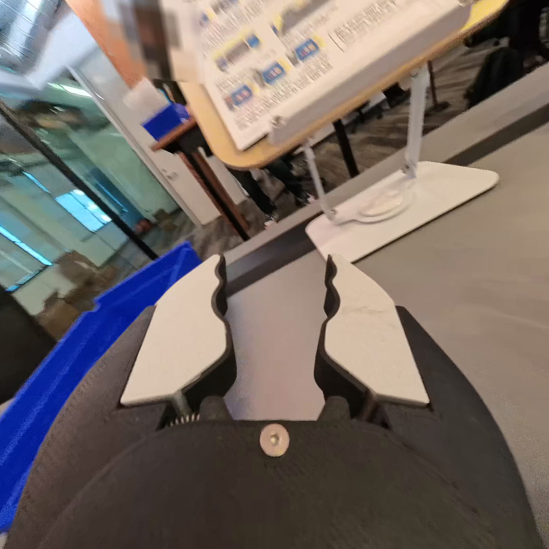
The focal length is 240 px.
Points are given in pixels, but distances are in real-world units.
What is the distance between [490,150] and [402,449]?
44.5cm

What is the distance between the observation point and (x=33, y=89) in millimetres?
2846

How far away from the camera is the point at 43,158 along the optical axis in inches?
165.71

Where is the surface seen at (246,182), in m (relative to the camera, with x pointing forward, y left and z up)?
(2.406, 0.284, 0.940)

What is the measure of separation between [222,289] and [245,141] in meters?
0.224

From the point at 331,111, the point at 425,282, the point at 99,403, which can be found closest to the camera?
the point at 99,403

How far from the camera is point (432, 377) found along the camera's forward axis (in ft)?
0.211

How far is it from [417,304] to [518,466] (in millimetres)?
119

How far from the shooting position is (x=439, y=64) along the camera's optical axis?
3934mm

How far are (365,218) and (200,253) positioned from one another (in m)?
2.978

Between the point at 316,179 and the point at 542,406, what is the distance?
0.290 meters

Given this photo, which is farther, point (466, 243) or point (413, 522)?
point (466, 243)

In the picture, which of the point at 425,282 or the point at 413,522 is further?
the point at 425,282

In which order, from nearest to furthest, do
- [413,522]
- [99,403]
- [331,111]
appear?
[413,522], [99,403], [331,111]

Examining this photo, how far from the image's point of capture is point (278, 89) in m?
0.262

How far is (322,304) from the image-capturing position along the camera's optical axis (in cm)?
27.8

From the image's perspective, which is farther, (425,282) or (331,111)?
(331,111)

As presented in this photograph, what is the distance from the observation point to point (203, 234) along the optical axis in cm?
369.7

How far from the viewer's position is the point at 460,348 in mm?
173

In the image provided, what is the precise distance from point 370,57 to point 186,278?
27.0 centimetres

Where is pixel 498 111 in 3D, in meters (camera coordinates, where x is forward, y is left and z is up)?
(0.395, -0.376, 0.274)

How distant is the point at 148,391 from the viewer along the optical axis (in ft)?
0.202

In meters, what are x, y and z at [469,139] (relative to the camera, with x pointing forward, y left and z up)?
(0.380, -0.314, 0.218)
